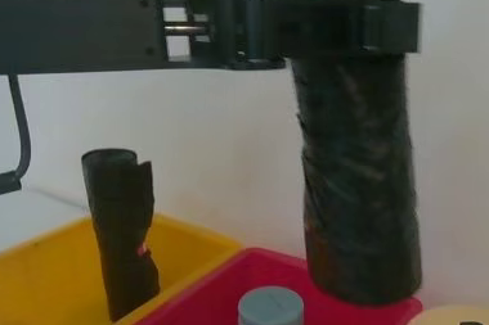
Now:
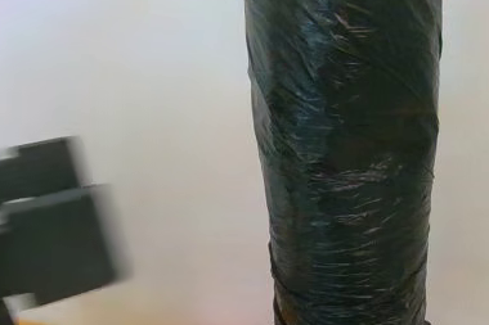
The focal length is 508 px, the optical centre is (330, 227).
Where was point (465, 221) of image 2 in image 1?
out of view
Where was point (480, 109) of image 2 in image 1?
out of view
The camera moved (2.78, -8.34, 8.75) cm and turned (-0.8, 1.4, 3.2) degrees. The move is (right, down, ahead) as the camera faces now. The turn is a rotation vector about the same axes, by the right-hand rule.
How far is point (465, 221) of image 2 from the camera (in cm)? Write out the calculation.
Match in image 1: out of view, so can't triangulate
Depth ≈ 34.4 cm
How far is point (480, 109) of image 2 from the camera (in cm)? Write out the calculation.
Match in image 1: out of view, so can't triangulate
Depth ≈ 30.5 cm
